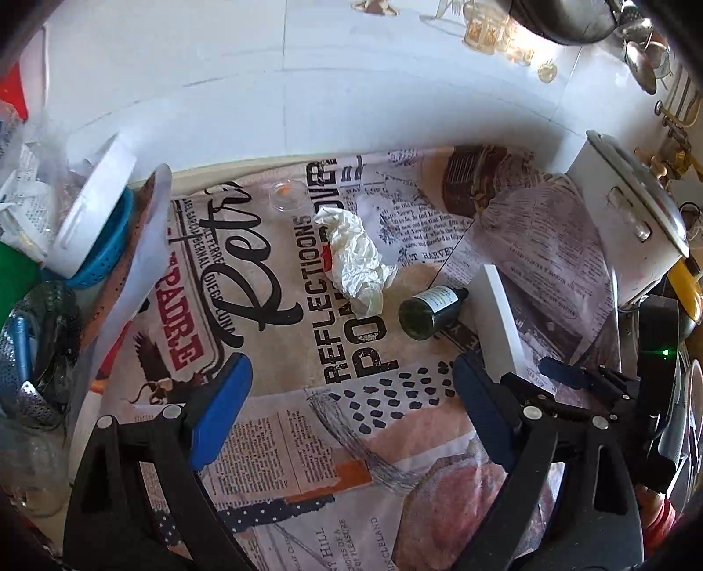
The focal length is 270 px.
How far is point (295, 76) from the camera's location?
9.41 inches

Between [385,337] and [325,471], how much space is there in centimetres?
13.7

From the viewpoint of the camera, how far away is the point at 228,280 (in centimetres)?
26.9

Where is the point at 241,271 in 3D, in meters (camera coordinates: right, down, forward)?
(-0.121, -0.013, 0.277)

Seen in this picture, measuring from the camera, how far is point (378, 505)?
169mm

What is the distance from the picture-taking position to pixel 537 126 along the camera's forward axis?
324mm

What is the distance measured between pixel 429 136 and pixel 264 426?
0.407 meters

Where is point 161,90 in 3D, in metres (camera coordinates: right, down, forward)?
(-0.226, -0.229, 0.196)

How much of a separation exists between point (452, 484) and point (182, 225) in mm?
427

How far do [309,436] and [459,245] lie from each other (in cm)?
28.0

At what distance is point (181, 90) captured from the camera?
20.7 cm

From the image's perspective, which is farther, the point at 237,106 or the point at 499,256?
the point at 499,256

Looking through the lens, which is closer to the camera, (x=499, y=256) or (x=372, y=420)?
(x=372, y=420)

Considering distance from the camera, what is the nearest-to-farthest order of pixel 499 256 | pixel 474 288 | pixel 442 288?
pixel 442 288, pixel 474 288, pixel 499 256

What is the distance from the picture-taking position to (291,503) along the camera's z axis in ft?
0.538

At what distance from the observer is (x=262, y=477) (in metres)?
0.173

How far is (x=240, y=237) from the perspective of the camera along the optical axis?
301mm

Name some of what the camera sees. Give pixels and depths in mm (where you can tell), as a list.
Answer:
- long white box [501, 319]: 224 mm
- metal strainer [35, 352]
- crumpled white paper [356, 259]: 252 mm
- small clear lid [288, 196]
- small dark green bottle [433, 305]: 223 mm
